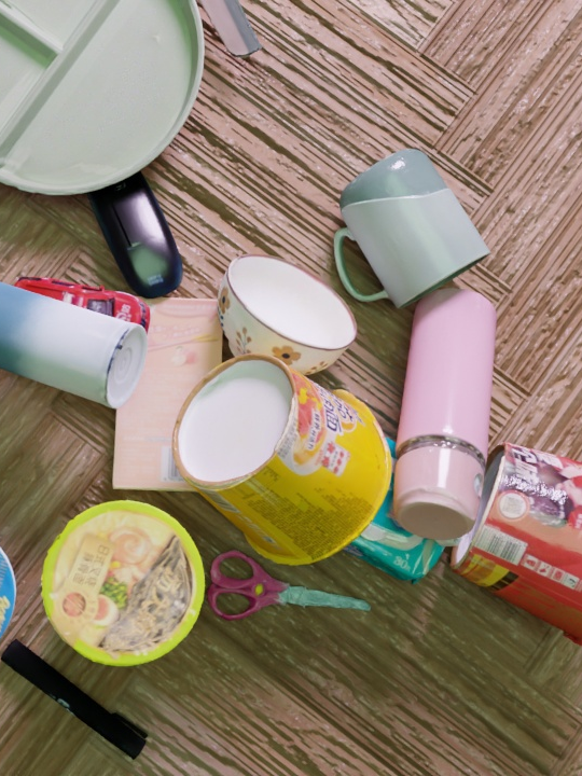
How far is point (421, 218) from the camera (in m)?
0.762
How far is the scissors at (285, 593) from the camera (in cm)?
79.2
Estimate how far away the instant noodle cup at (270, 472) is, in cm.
72.6
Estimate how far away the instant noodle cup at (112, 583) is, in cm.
73.5
